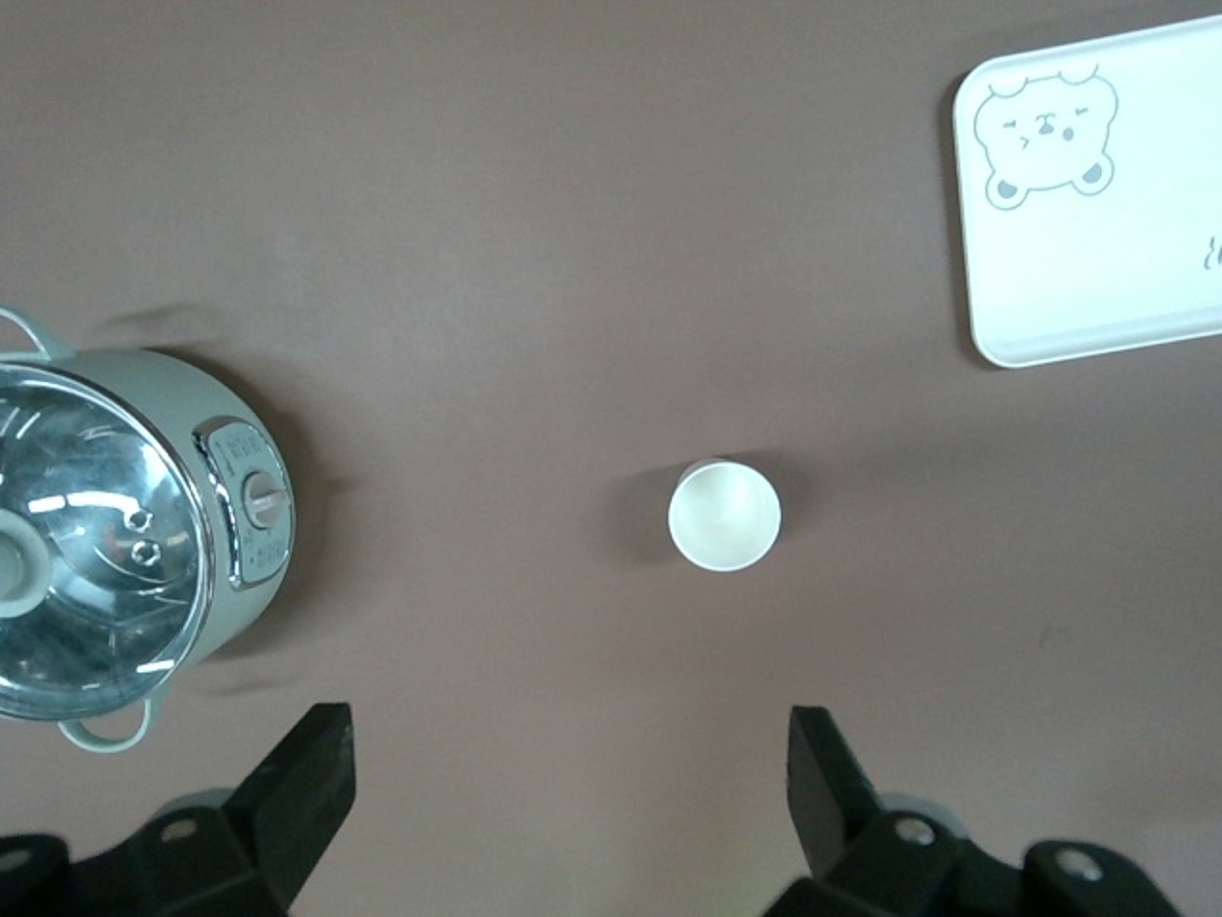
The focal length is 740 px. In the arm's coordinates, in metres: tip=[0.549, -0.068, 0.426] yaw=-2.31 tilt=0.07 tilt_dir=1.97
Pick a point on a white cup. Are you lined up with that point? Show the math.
White cup: at (722, 505)
Spot straight below the gripper: (620, 464)
Error right in the picture ≈ 0.077 m
Error up in the picture ≈ -0.027 m
Picture right, in the arm's axes = (cos(yaw), sin(yaw)) = (cos(-2.31), sin(-2.31)) = (-0.674, -0.739)
Picture up, in the arm's axes = (-sin(yaw), cos(yaw)) = (0.739, -0.674)
Move = error right × picture right + error up × picture up = 0.077 × (-0.674, -0.739) + (-0.027) × (0.739, -0.674) = (-0.072, -0.039) m
New position = tip + move = (0.549, -0.068) + (-0.072, -0.039) = (0.477, -0.107) m
Distance to move = √((-0.072)² + (-0.039)²) = 0.082 m
Lined up (within 0.02 m)? 0.082 ≥ 0.02, so no
